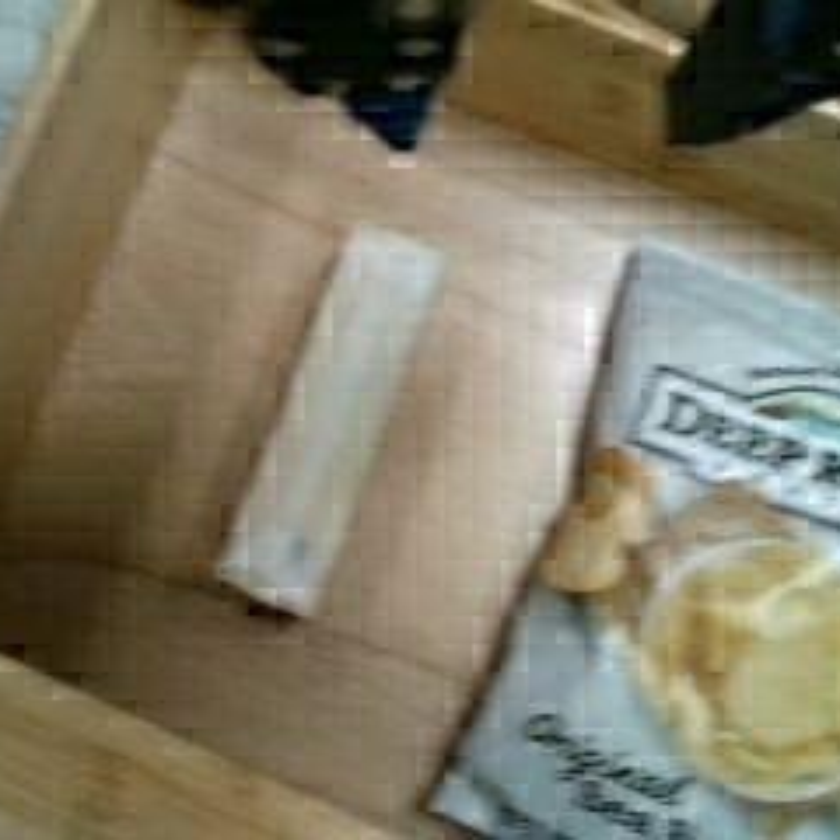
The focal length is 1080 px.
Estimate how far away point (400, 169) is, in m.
0.359
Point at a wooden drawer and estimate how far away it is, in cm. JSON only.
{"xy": [99, 351], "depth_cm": 35.8}
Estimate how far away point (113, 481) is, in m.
0.353
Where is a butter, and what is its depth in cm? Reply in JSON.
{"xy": [334, 421], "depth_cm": 31.9}
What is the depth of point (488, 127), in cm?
35.8
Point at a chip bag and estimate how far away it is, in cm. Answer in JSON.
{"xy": [768, 575], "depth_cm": 29.6}
